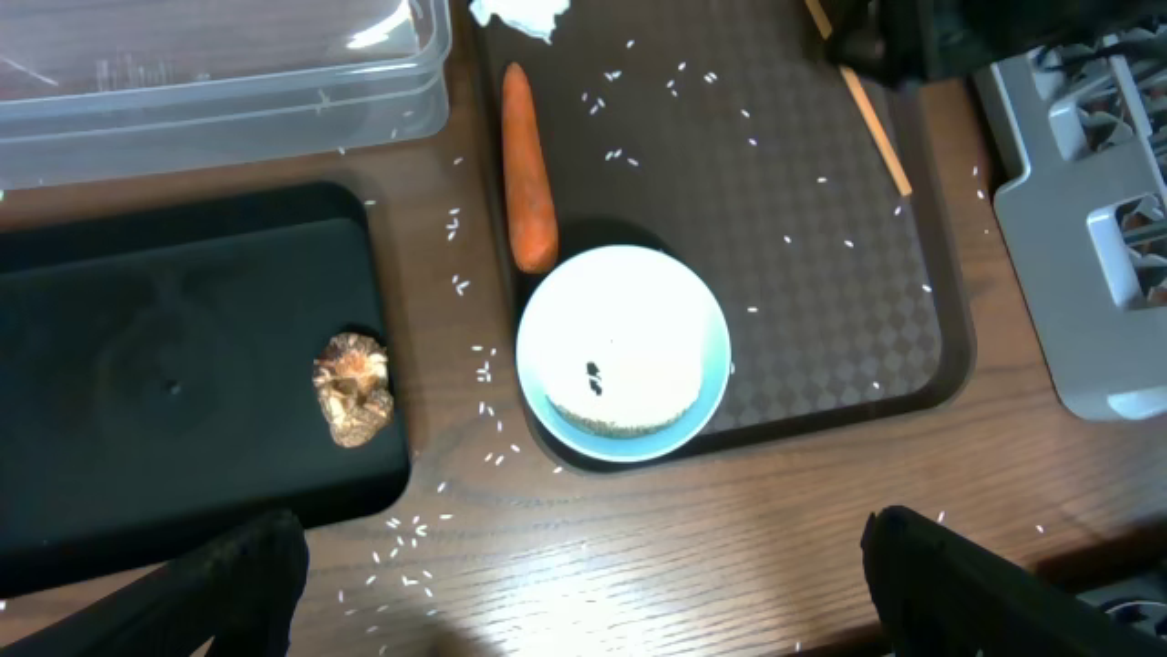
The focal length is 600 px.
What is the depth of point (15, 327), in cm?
33.9
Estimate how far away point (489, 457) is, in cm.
36.1
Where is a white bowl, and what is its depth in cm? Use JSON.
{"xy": [622, 353], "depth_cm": 36.2}
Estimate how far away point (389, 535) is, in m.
0.35
